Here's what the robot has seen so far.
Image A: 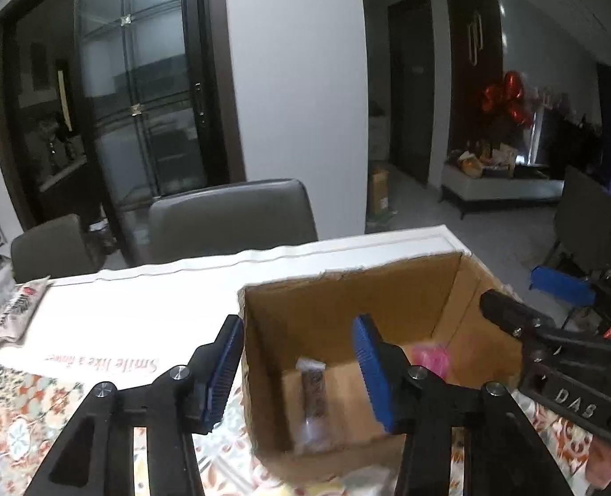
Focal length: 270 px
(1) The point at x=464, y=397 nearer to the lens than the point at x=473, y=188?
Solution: Yes.
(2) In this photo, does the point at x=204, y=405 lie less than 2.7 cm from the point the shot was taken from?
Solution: No.
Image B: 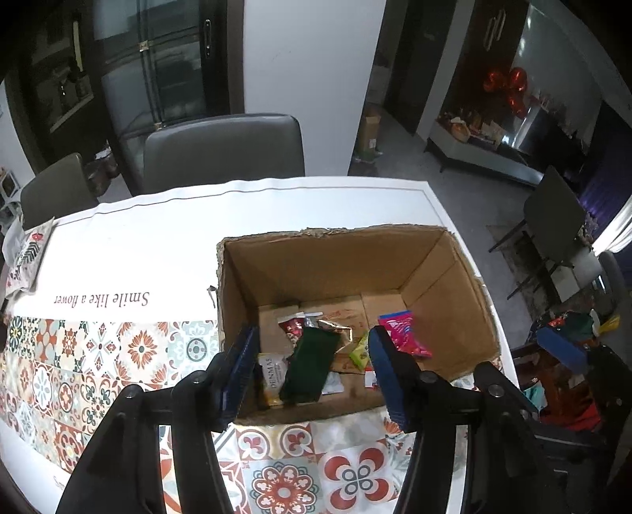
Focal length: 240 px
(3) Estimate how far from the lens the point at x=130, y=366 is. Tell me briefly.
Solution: Estimated at 25.1 cm.
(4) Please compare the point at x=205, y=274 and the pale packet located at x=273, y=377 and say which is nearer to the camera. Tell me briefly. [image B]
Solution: the pale packet located at x=273, y=377
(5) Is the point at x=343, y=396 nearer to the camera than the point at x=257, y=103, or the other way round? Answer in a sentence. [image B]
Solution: The point at x=343, y=396 is closer.
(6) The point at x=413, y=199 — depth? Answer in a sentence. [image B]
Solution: Its depth is about 48.8 cm.
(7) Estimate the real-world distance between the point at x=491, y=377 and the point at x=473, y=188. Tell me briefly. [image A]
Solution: Around 212.8 cm, point to point.
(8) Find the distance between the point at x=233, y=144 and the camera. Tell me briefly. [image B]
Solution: Approximately 44.8 cm.
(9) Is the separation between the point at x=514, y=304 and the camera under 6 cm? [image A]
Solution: No.
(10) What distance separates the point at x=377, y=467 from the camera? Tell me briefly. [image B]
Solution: Looks like 22.1 cm.
